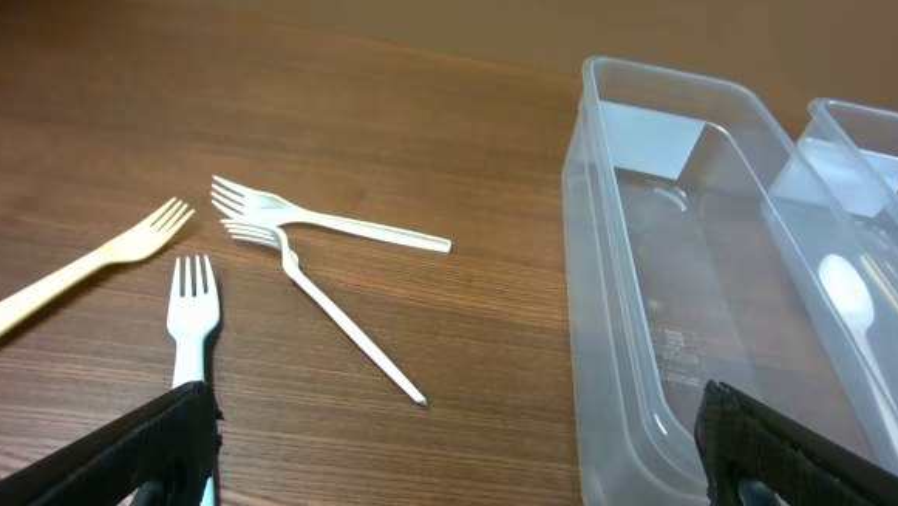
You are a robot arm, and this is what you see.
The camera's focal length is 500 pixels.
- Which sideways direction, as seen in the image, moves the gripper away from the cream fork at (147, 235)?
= right
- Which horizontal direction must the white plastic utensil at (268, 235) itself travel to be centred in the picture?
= right
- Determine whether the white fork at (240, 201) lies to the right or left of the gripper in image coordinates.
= left
